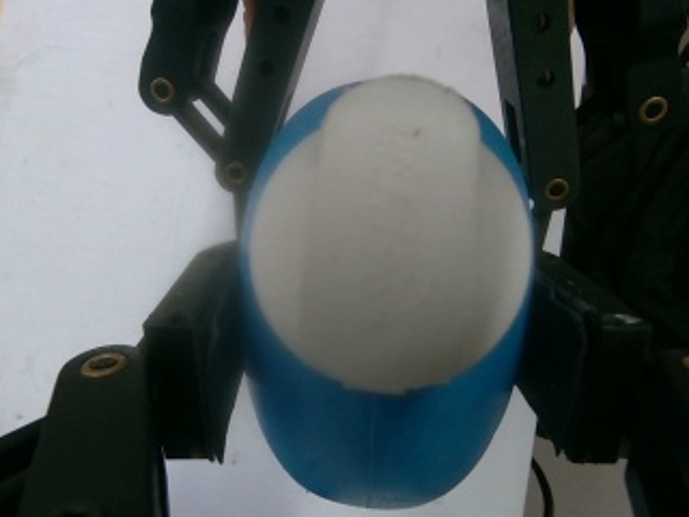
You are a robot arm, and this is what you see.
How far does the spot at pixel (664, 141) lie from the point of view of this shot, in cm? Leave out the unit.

44.8

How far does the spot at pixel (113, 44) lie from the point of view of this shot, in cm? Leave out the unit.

39.8

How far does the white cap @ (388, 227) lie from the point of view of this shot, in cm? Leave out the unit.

6.9

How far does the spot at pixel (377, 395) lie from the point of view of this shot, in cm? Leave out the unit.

7.4

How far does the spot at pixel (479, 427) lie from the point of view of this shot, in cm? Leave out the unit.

8.4

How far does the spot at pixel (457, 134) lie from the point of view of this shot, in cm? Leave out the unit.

7.1

